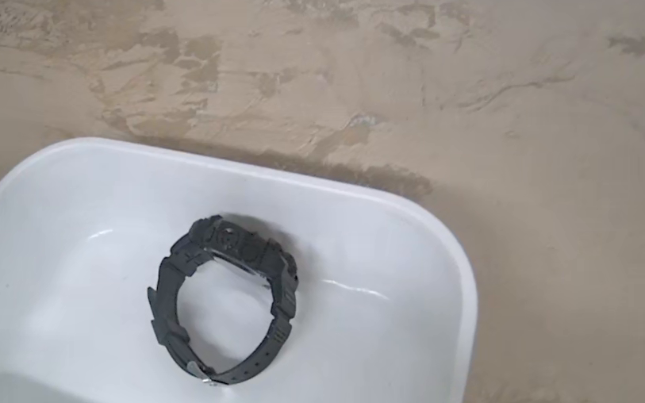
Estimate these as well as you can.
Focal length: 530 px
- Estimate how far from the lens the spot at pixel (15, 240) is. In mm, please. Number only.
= 281
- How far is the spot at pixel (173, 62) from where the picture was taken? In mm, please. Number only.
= 419
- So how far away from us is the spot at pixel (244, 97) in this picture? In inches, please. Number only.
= 15.4
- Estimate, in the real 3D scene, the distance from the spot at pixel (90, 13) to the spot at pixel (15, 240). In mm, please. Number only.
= 248
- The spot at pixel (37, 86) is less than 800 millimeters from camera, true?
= Yes
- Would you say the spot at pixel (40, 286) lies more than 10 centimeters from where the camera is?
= Yes
